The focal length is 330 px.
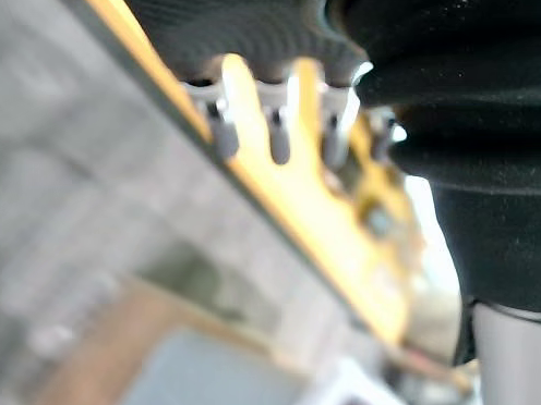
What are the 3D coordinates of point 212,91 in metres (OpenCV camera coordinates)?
(-0.022, -0.042, 0.133)

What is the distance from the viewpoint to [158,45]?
0.314 ft

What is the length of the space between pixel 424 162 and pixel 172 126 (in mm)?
665

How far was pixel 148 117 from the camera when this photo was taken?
2.094 feet

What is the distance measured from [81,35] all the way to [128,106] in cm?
11.6

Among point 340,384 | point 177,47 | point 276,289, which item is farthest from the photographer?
point 276,289

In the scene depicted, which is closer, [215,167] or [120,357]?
[120,357]

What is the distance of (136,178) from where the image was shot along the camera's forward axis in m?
0.636

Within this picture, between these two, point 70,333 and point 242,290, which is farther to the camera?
point 242,290

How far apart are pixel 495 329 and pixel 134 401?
0.503 metres

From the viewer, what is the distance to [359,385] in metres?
0.369

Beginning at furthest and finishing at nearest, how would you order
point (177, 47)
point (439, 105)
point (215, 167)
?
point (215, 167) → point (177, 47) → point (439, 105)

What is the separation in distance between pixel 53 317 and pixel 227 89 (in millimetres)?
599

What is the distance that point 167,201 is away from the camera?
687 millimetres

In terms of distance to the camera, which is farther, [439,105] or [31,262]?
[31,262]

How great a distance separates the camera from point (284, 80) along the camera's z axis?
116 mm

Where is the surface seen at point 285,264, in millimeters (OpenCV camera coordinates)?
(46, 191, 995)

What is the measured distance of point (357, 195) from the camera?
75.0 cm

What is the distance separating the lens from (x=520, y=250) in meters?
0.055

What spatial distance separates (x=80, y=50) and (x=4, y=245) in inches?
12.46

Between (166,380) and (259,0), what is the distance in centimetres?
48.2

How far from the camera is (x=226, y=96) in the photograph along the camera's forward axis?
0.140 metres

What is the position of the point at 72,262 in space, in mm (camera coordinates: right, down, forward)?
(-334, 104, 575)
